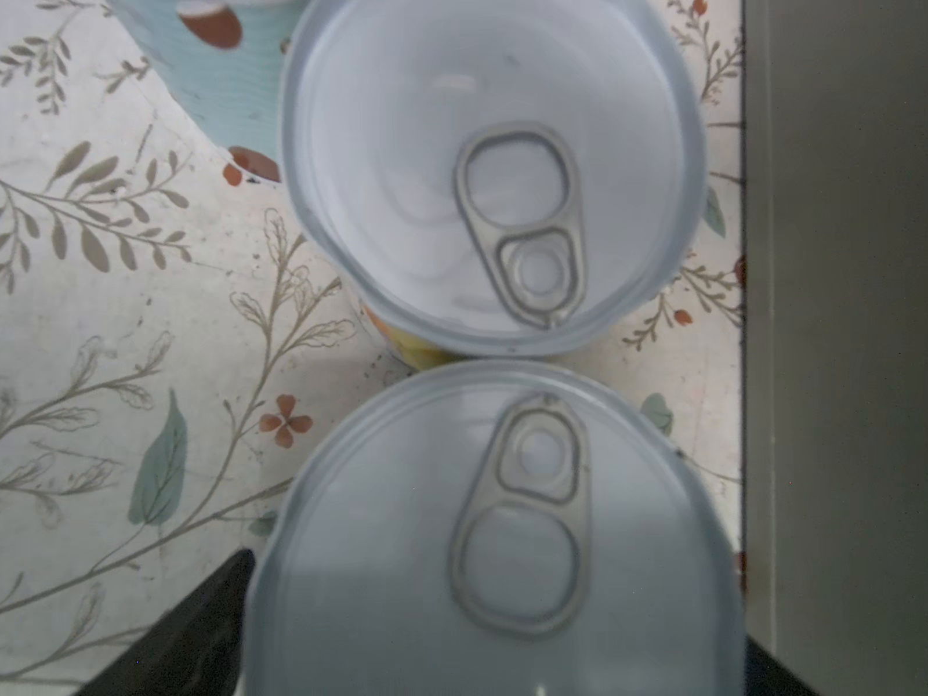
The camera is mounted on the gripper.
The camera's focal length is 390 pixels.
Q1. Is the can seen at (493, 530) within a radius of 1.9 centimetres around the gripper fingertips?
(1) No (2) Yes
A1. 1

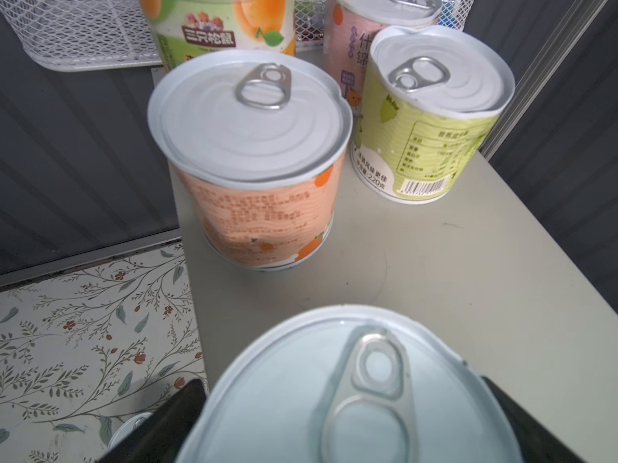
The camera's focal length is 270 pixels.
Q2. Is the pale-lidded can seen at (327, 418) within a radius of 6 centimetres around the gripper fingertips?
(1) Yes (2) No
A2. 1

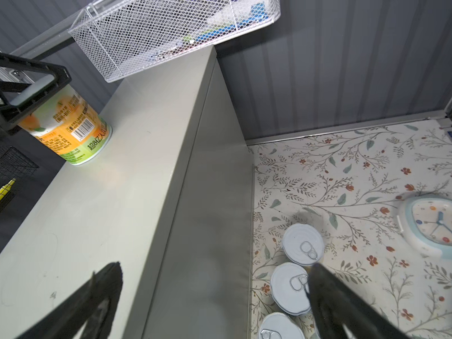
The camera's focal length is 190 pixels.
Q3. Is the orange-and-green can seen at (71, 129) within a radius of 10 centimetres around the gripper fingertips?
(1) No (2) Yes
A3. 1

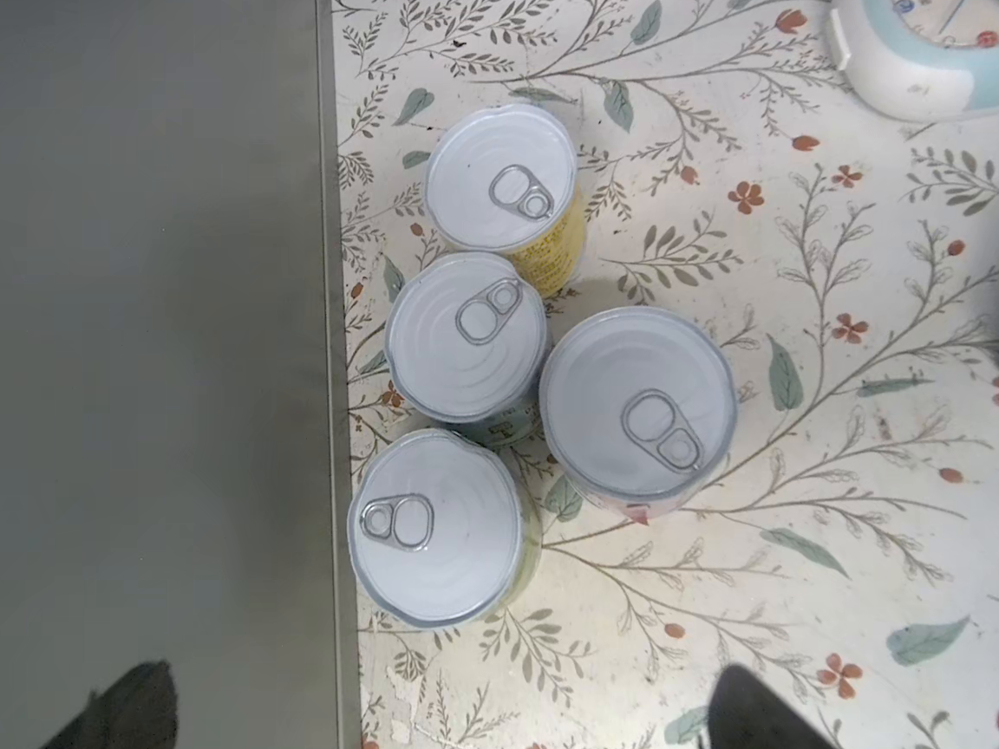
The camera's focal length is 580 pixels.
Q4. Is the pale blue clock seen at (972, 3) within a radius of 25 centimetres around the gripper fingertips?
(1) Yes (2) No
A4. 2

